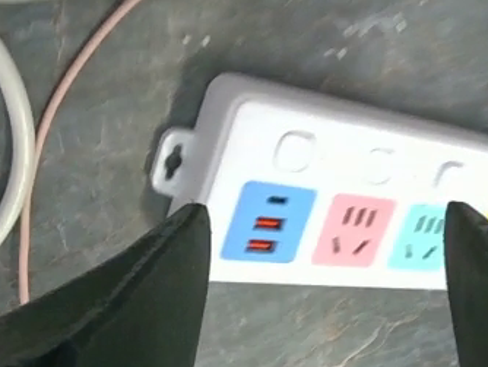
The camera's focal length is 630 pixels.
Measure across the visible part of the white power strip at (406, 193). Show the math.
Real span: about 8.1 cm
Edge pixels: (384, 287), (424, 121)
Apparent span = sqrt((424 - 384)^2 + (287 - 121)^2) = 171 px
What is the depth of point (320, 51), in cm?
26.7
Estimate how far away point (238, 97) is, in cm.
22.6
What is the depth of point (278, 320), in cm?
31.3
